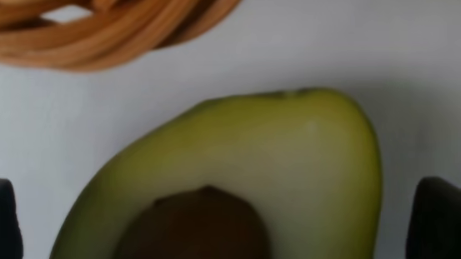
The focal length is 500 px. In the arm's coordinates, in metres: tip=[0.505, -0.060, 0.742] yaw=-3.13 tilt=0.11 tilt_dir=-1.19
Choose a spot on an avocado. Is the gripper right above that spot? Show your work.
Avocado: pixel (261, 173)
Where the gripper would land: (213, 197)
Gap right in the picture: about 0.011 m
Gap up in the picture: about 0.008 m
Picture right, in the arm's axes = (cos(yaw), sin(yaw)) = (cos(-3.13), sin(-3.13)) = (-1.000, -0.012)
Picture up, in the arm's axes = (-sin(yaw), cos(yaw)) = (0.012, -1.000)
Move = gap right * picture right + gap up * picture up = 0.011 * (-1.000, -0.012) + 0.008 * (0.012, -1.000) = (-0.011, -0.008) m
New position = tip + move = (0.505, -0.060) + (-0.011, -0.008) = (0.494, -0.068) m
Distance to move = sqrt((-0.011)^2 + (-0.008)^2) = 0.014 m
Lined up (within 0.02 m)? 0.014 < 0.02, so yes
